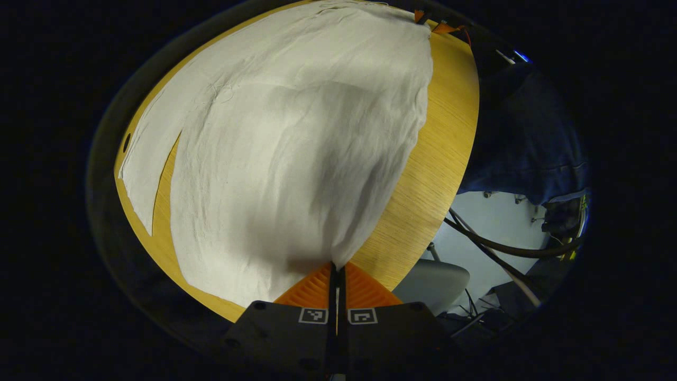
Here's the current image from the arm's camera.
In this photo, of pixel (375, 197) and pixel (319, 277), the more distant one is pixel (375, 197).
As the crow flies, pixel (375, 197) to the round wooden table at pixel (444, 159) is 8.4 centimetres.
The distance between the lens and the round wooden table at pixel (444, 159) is 13.8 centimetres.
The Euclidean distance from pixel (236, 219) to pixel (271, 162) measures 6.9 centimetres.
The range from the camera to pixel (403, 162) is 13.2 centimetres.
